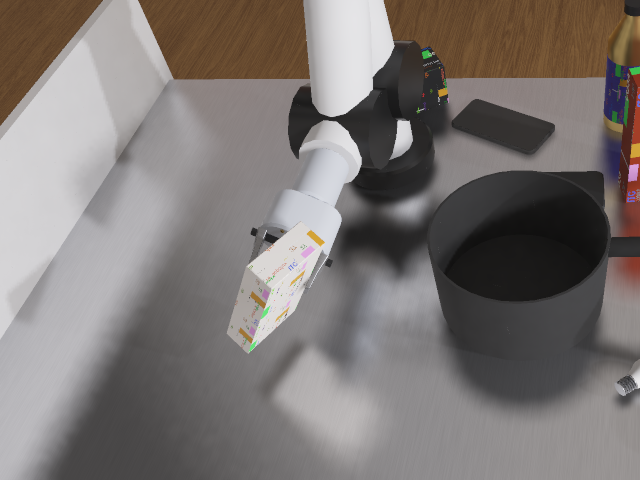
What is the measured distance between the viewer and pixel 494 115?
3.730ft

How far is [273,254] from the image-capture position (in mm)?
774

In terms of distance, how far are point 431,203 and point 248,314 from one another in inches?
14.08

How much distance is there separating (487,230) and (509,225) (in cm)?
2.9

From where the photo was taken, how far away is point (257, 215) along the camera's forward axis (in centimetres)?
112.2

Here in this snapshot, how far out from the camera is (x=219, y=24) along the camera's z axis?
3.386 meters

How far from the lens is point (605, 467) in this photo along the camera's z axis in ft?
2.488

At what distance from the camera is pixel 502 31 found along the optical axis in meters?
2.864

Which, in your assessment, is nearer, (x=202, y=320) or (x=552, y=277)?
(x=552, y=277)

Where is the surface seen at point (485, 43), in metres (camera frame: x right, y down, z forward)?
(0.630, -0.748, 2.838)

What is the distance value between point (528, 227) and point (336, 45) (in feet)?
1.111

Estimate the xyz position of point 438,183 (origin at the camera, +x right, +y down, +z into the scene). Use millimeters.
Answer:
(172, -82, 1080)

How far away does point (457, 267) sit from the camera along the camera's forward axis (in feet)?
3.167

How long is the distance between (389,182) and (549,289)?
28.5 cm

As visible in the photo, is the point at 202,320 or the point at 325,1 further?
the point at 202,320

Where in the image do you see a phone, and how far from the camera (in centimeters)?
[503, 126], 111.6 centimeters

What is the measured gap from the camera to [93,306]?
1074mm

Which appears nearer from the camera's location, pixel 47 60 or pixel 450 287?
pixel 450 287
